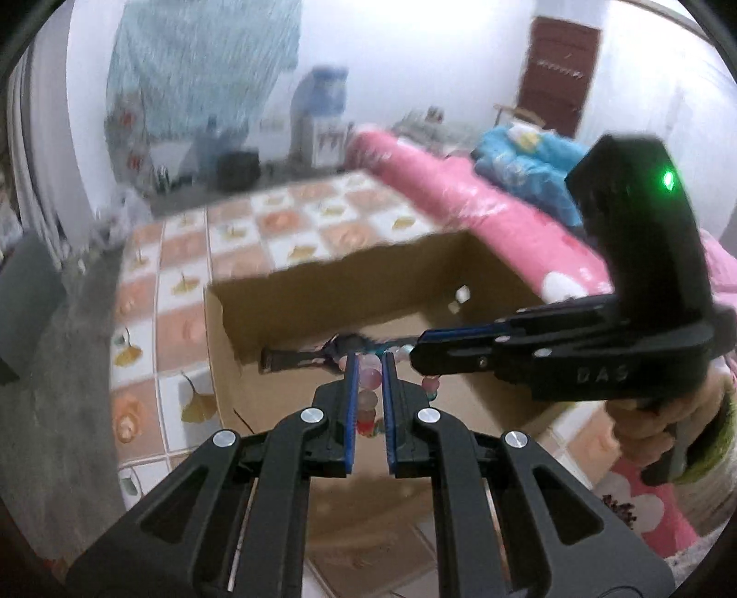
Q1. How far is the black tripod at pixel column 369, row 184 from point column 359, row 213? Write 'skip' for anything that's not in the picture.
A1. skip

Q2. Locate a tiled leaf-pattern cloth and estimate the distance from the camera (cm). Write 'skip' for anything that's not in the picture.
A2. column 184, row 285, 35.5 cm

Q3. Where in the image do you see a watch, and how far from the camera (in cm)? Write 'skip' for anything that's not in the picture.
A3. column 295, row 358, 29.4 cm

